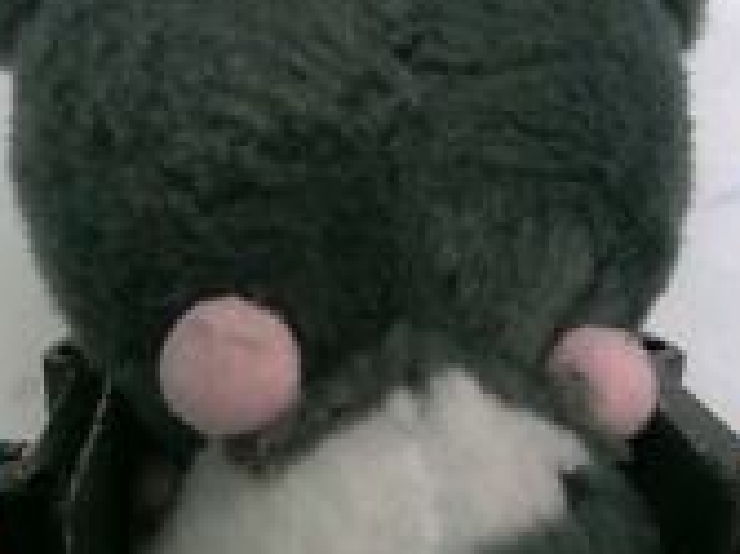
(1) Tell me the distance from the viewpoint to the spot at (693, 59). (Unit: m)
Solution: 0.173 m
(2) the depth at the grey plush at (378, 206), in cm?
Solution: 7.4 cm
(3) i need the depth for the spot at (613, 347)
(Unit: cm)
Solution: 8.3 cm
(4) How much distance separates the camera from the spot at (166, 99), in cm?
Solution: 7.1 cm
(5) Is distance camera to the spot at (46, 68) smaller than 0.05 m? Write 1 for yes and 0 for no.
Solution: 0
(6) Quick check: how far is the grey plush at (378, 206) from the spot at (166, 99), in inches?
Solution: 0.7 in
